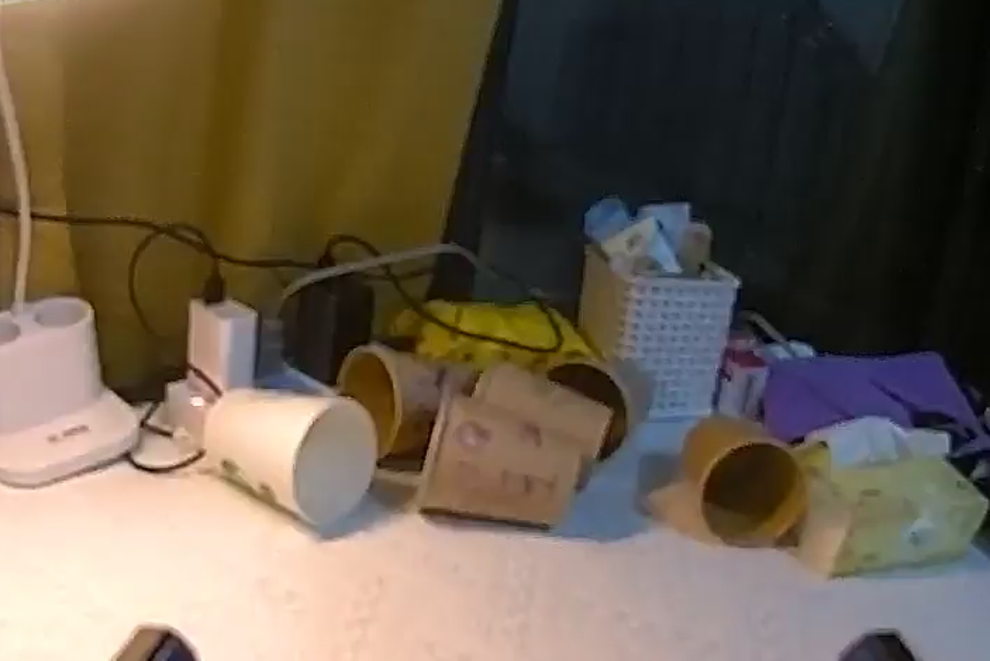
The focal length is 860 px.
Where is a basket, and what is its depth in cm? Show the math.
Location: (661, 323)
Edges: (581, 327), (724, 347)
Size in pixels = √((724 − 581)² + (347 − 327)²) = 144 px
Actual size ≈ 11.4 cm
Distance = focal length × actual size / size in pixels = 860 × 11.4 / 144 = 68.1 cm
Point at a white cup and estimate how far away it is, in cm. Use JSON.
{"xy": [293, 450], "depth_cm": 44.0}
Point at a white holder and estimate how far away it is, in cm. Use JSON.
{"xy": [42, 412], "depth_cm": 48.3}
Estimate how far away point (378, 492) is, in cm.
51.9
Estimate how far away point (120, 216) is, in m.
0.50
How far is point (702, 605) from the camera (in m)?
0.46
